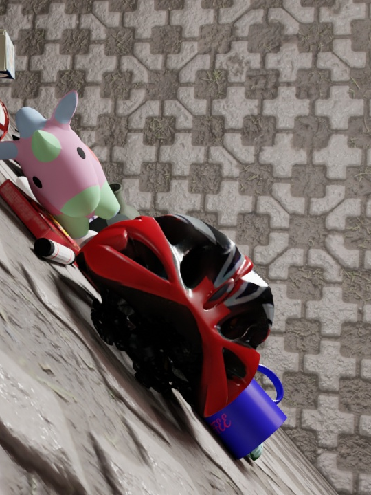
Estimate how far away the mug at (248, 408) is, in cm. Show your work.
Edges: (225, 445), (283, 386)
Actual size across the view ≈ 10.2 cm
Size in the image = √((283 − 225)² + (445 − 386)²) = 83 px
Focal length ≈ 630 px
Distance from the camera = focal length × actual size / size in the image = 630 × 10.2 / 83 = 77.4 cm
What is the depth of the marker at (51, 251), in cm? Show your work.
Edges: (33, 245), (74, 259)
Actual size across the view ≈ 4.9 cm
Size in the image = √((74 − 33)² + (259 − 245)²) = 43 px
Distance from the camera = focal length × actual size / size in the image = 630 × 4.9 / 43 = 71.8 cm
